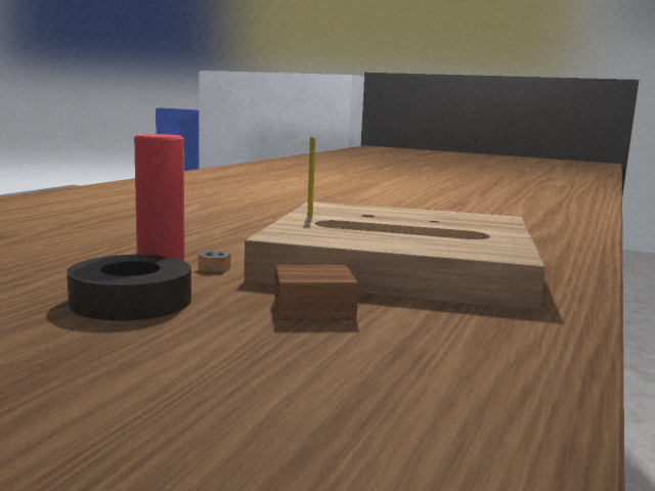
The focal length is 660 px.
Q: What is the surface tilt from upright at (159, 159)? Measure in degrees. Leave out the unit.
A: 0
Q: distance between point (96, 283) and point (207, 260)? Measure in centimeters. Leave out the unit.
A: 10.6
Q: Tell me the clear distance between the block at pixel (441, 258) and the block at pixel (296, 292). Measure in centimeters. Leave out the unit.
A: 1.6
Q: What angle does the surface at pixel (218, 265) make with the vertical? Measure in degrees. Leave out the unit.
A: 0
